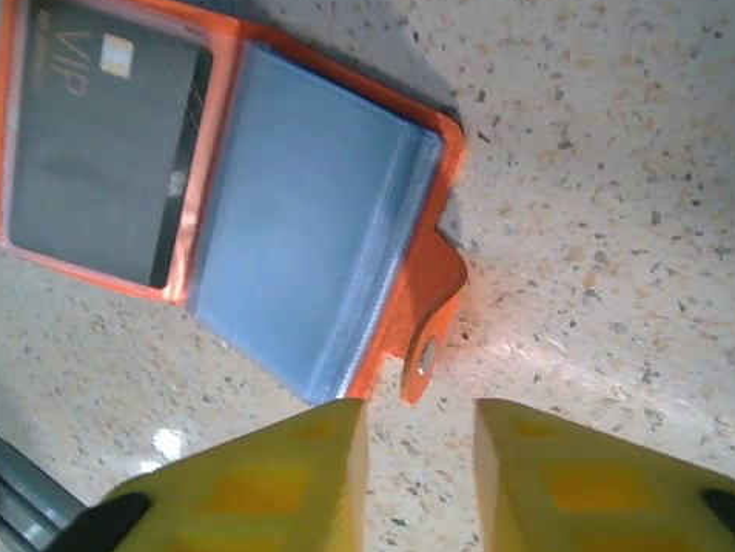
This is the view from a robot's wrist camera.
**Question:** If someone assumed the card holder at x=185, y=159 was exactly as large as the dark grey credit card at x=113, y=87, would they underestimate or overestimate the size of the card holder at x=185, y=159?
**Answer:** underestimate

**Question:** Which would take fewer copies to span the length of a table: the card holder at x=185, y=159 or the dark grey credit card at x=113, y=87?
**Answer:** the card holder

